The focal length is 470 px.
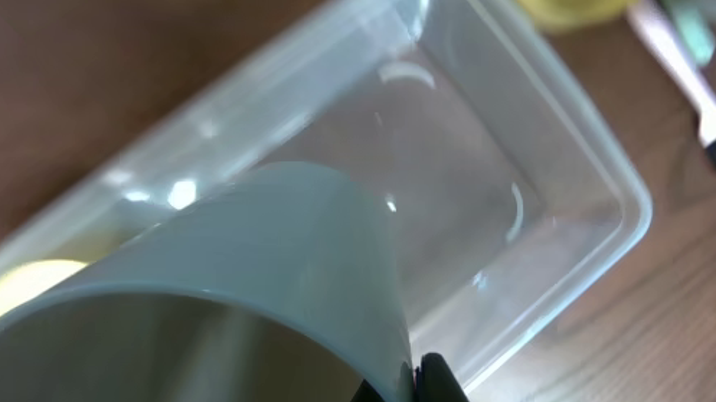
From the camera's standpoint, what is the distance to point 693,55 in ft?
1.10

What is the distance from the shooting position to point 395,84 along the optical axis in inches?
12.90

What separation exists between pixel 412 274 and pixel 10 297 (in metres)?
0.22

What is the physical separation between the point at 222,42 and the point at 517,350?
29.7 cm

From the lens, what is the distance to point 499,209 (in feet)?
1.07

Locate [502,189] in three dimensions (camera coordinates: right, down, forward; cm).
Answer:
(10.4, -0.8, 32.9)

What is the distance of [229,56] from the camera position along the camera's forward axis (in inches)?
12.79

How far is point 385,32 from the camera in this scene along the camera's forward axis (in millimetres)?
324

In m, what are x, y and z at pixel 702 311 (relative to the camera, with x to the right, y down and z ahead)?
(0.264, 0.085, 0.332)

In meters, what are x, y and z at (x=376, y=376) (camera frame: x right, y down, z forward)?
(0.003, 0.027, 0.072)

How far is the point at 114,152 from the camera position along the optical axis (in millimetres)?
319

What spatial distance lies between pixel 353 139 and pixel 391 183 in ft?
0.13

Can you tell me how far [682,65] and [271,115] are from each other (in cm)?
30.8

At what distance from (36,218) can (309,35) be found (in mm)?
210

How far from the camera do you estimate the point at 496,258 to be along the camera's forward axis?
32.6 centimetres

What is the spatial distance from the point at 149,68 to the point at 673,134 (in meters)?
0.38

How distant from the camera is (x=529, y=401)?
324mm

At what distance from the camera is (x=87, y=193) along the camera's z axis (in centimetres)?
31.4
